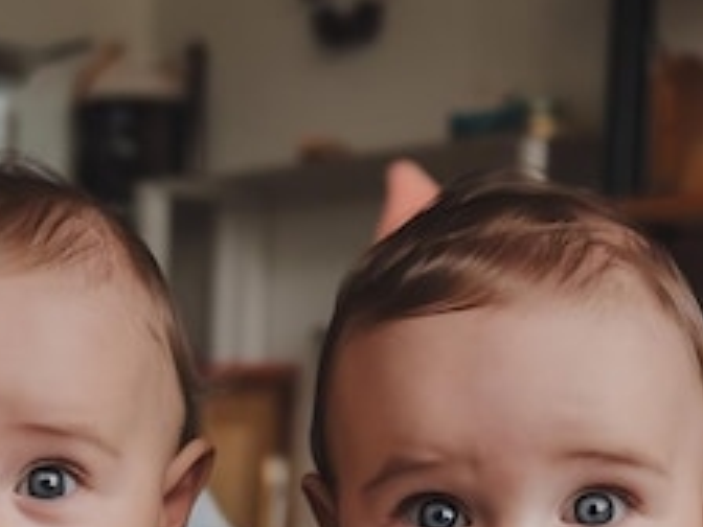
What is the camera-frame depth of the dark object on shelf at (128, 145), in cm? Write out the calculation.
Edges: (126, 94), (126, 211)
True size parallel to the image plane ≈ 27.1 cm
Size in the image = 211 − 94 = 117 px
Focal length ≈ 1890 px
Depth = focal length × true size / size in the image = 1890 × 27.1 / 117 = 437.8 cm
